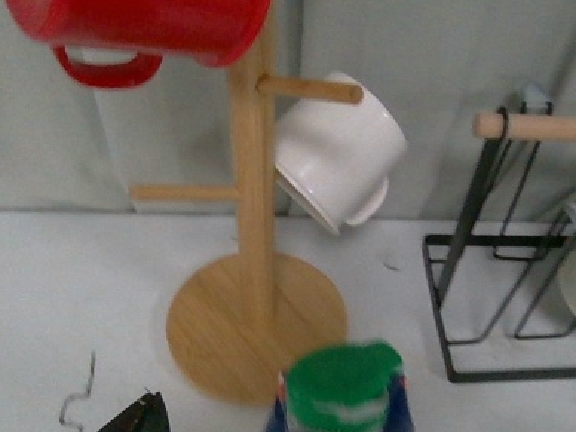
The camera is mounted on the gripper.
1. do i go right to grab the cup @ 336,150? (yes/no)
no
2. How deep is the cup @ 336,150 relative to the fingertips, in the gripper's pointing direction? Use millimetres. Digits only.
229
